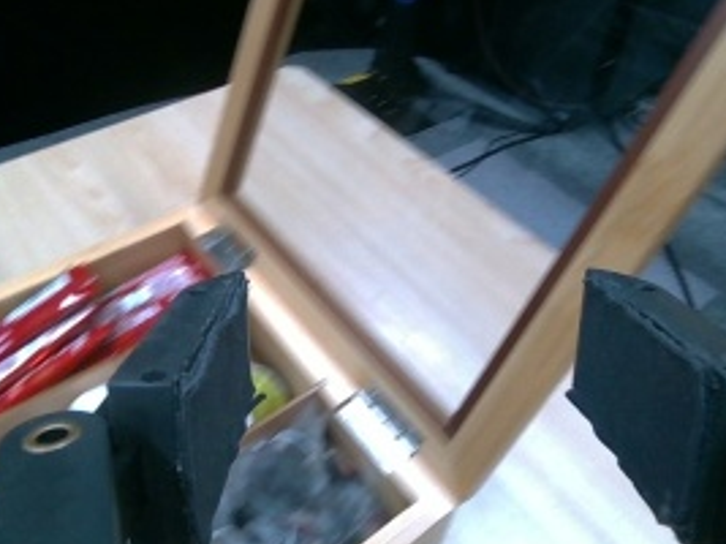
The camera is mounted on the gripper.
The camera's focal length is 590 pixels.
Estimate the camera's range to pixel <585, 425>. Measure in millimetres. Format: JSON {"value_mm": 348}
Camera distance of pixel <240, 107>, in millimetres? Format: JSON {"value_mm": 308}
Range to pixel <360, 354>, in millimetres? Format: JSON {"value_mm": 272}
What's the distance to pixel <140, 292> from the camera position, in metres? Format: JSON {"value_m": 0.330}
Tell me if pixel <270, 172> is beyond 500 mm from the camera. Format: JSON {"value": false}
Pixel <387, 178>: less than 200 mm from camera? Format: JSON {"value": false}
